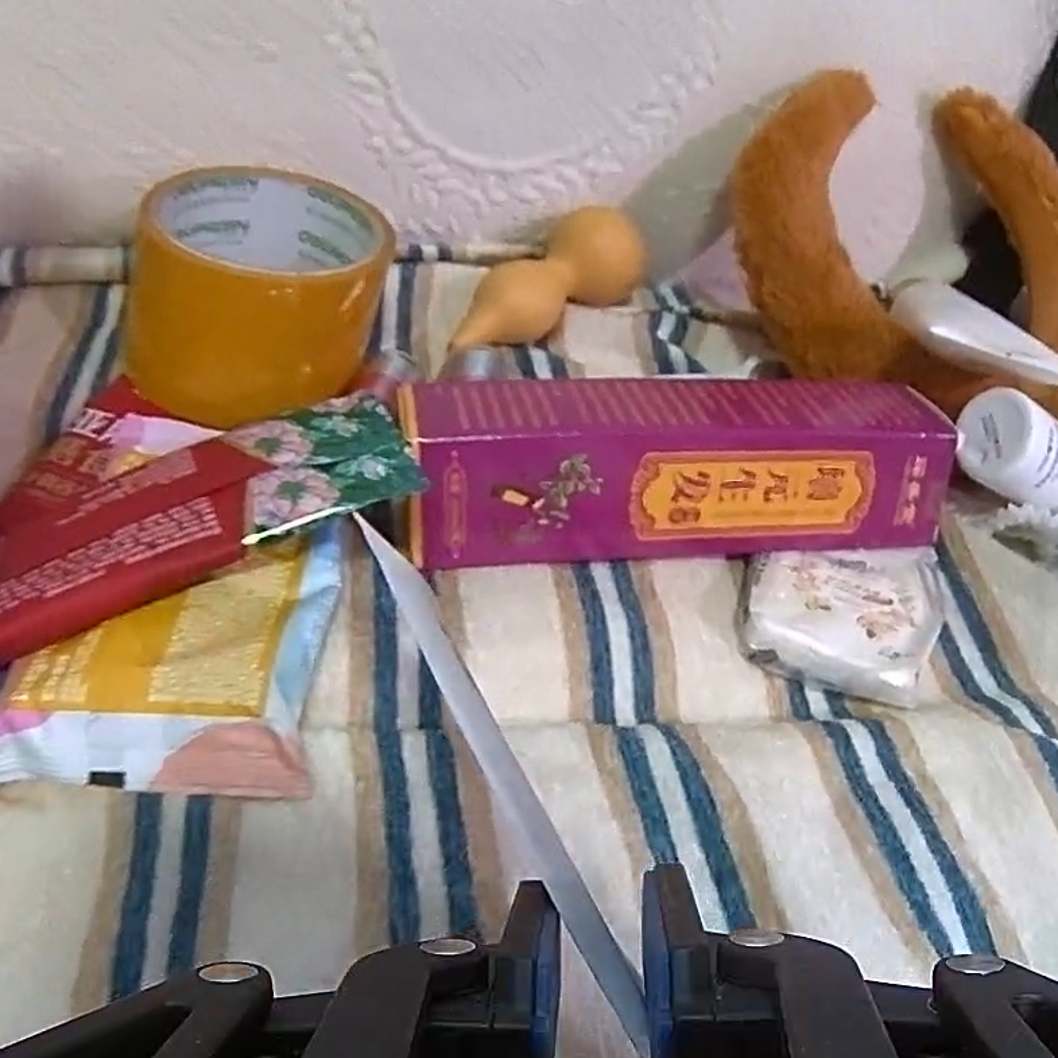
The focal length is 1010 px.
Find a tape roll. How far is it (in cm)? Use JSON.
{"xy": [255, 299], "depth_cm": 28.8}
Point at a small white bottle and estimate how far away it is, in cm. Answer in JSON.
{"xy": [1029, 449], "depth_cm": 31.8}
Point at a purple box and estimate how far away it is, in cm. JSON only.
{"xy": [671, 475], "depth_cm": 30.4}
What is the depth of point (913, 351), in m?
0.356
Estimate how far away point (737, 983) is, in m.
0.101
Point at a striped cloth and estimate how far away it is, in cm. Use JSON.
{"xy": [821, 825], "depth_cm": 24.2}
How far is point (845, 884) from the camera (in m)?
0.228
